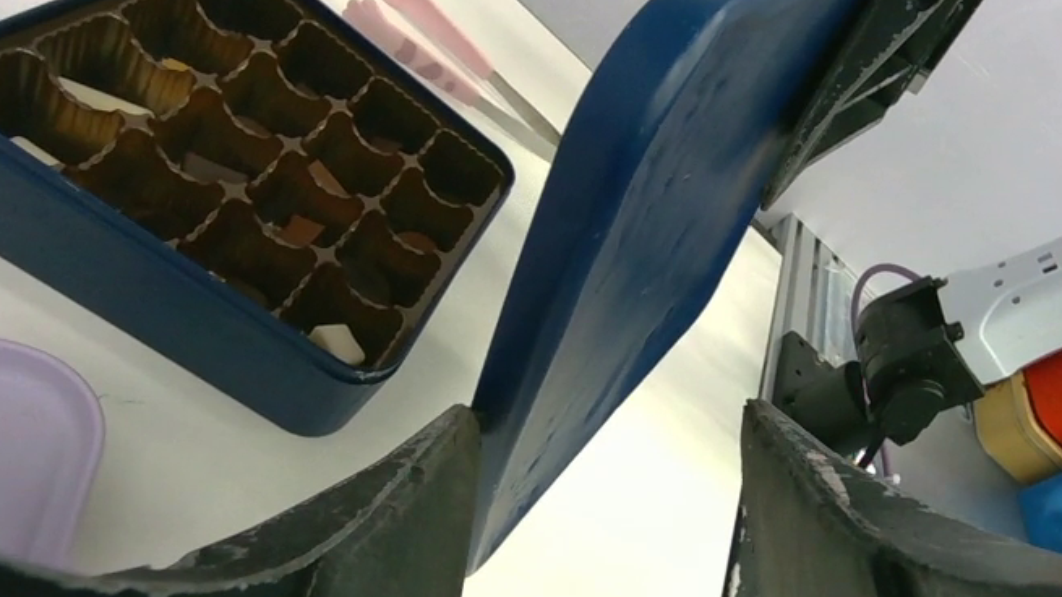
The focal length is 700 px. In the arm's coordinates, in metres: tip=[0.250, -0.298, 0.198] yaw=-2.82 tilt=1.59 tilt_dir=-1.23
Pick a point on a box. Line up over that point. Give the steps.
Box: pixel (115, 274)
Where the gripper would land: (531, 473)
Gap right in the picture ≈ -0.113 m
Gap up in the picture ≈ 0.097 m
Picture right, in the arm's axes = (cos(yaw), sin(yaw)) = (cos(-2.82), sin(-2.82)) = (-0.949, -0.316)
Picture up, in the arm's axes = (-sin(yaw), cos(yaw)) = (0.316, -0.949)
Move = gap right * picture right + gap up * picture up = -0.113 * (-0.949, -0.316) + 0.097 * (0.316, -0.949) = (0.138, -0.056) m
Target = tip + move = (0.250, -0.298) + (0.138, -0.056) = (0.388, -0.354) m
Distance to move = sqrt(0.138^2 + (-0.056)^2) = 0.149 m
Lined up before moving (within 0.02 m)? 0.149 >= 0.02, so no
